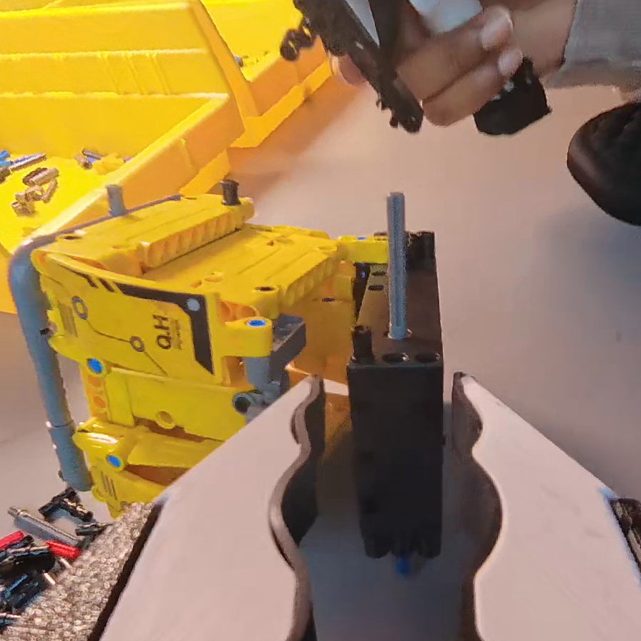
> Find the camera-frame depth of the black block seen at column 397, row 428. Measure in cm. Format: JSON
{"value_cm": 13.9}
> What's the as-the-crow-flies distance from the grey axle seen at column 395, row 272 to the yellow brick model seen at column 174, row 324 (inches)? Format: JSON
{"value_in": 2.2}
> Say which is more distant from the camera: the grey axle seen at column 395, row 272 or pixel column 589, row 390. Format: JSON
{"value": "pixel column 589, row 390"}
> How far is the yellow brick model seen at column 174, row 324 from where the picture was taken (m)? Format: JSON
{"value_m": 0.153}
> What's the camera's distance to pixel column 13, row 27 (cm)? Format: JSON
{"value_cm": 52.7}
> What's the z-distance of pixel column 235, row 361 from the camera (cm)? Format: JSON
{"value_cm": 15.7}
